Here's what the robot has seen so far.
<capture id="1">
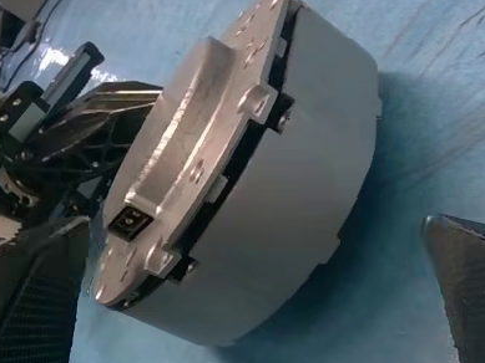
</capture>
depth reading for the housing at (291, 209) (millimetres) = 108
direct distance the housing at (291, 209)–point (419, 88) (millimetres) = 59
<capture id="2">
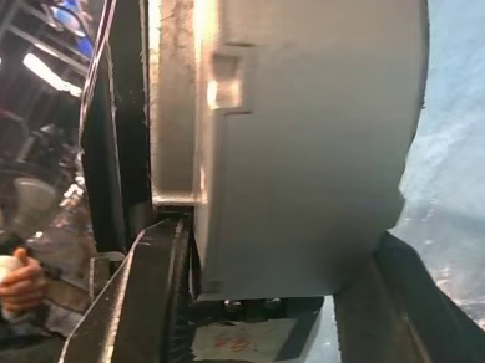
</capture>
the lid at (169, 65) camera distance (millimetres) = 70
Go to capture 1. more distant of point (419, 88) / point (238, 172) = point (419, 88)
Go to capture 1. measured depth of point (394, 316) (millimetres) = 119
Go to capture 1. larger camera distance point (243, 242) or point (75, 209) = point (75, 209)
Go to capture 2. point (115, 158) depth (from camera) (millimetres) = 89
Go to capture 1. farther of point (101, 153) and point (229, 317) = point (101, 153)
